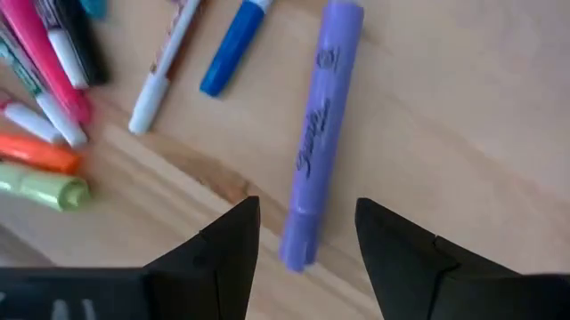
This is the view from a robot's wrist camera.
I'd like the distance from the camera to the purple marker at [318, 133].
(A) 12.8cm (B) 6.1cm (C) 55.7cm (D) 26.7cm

A

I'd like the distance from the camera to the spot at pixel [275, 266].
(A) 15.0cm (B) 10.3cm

A

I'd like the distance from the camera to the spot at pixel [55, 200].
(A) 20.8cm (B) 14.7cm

B

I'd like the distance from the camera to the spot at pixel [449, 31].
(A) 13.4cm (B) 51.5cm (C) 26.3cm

A

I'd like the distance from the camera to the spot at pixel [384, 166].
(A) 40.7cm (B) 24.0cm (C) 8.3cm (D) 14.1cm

D

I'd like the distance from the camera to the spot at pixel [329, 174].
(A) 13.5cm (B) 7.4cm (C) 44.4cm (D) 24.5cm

A

